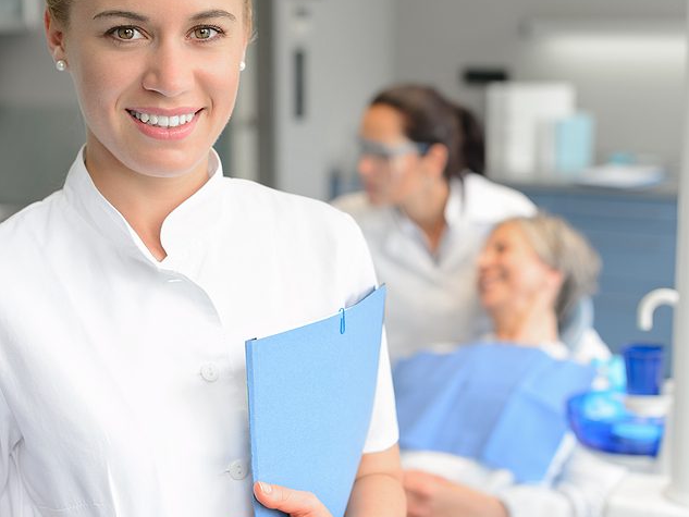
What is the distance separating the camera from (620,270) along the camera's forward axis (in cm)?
506

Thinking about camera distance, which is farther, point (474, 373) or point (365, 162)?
point (365, 162)

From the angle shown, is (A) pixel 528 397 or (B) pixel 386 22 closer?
(A) pixel 528 397

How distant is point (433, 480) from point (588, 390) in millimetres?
425

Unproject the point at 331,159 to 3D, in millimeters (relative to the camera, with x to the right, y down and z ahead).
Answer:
(-61, -463, 5709)

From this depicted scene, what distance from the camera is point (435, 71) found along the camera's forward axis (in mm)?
6084

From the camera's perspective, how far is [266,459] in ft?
3.28

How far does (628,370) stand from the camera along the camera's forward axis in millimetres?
2290

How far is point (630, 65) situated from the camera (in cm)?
564

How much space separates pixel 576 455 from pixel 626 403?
0.20m

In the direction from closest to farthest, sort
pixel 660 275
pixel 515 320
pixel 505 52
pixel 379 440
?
pixel 379 440 → pixel 515 320 → pixel 660 275 → pixel 505 52

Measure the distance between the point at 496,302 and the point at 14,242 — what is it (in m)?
2.09

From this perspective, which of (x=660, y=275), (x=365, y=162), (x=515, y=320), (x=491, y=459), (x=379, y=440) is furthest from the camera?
(x=660, y=275)

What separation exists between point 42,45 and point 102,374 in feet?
12.5

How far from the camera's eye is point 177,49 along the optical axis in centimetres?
97

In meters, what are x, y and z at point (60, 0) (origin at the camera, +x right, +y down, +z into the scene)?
(-0.24, -0.22, 1.02)

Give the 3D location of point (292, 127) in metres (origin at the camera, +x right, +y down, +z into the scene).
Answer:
(-0.23, -0.58, 5.42)

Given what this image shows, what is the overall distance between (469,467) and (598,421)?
338 millimetres

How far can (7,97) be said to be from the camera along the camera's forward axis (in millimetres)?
4724

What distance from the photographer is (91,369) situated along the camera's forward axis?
3.31ft

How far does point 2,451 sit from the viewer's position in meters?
1.04

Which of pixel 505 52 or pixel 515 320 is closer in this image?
pixel 515 320

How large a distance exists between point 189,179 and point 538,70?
195 inches
